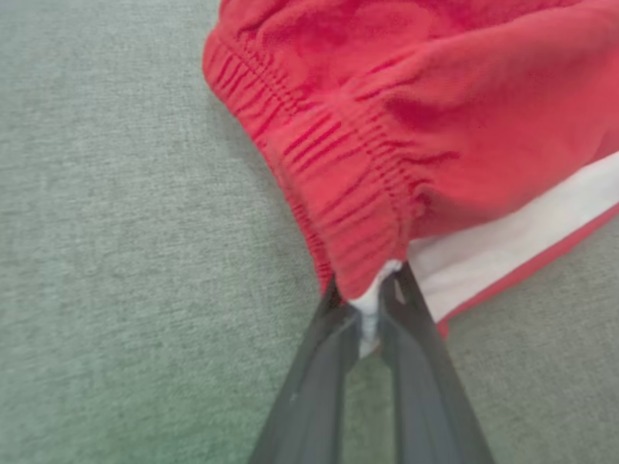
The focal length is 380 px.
What's the depth of the surface at (x=1, y=393) in this frame? In inches, please. Return JSON.
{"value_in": 3.9}
how far away is the surface at (x=582, y=75) from the camera in this shot
In inches, please. Return JSON.
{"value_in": 5.1}
Compare the surface at (x=112, y=277) with the surface at (x=460, y=15): which one is closer to the camera? Return JSON.
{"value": "surface at (x=112, y=277)"}
the surface at (x=590, y=209) vs the surface at (x=577, y=425), which is further away
Return JSON.
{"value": "surface at (x=590, y=209)"}
What is the distance between the surface at (x=590, y=209) and the surface at (x=1, y=393), measured point to point? In inches, please. Return JSON.
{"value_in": 7.9}
